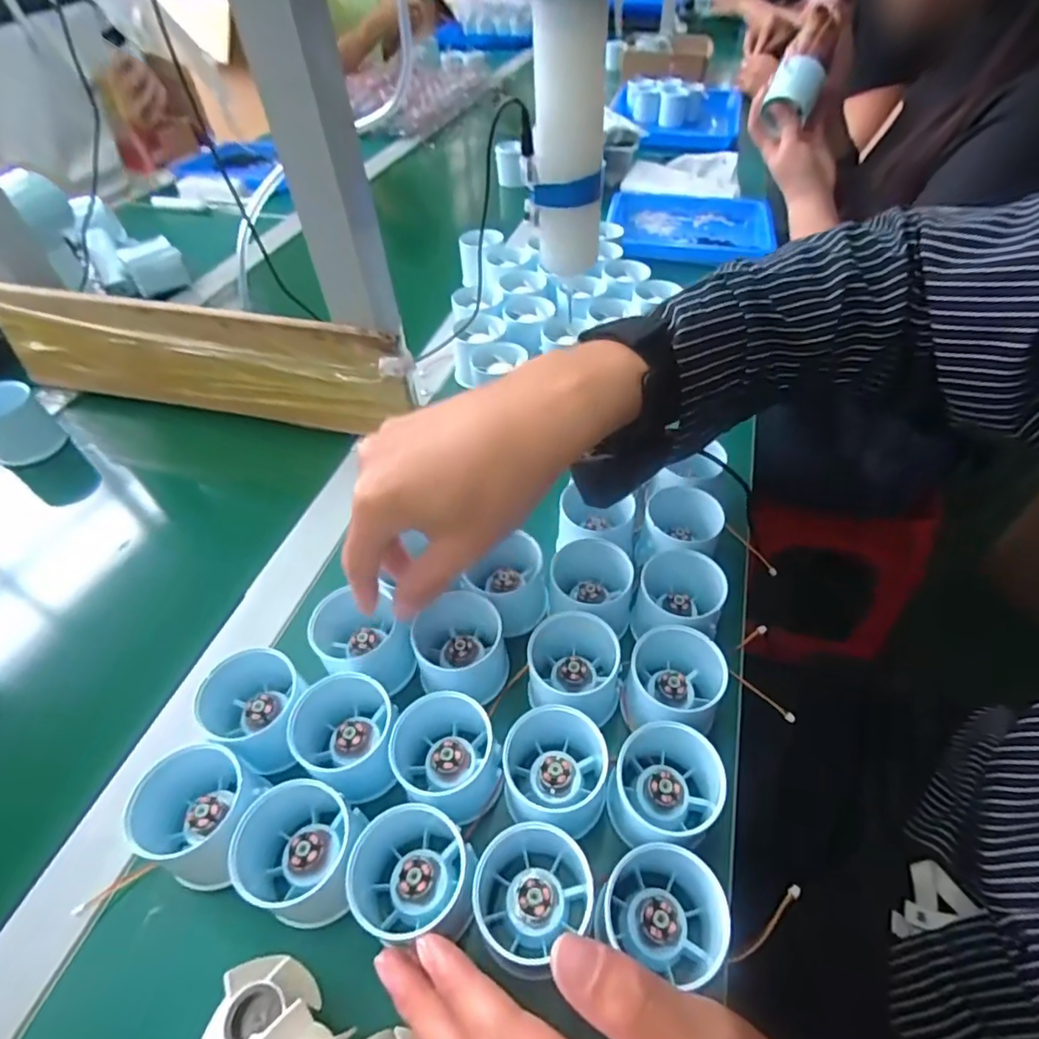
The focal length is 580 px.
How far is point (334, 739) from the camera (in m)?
0.295
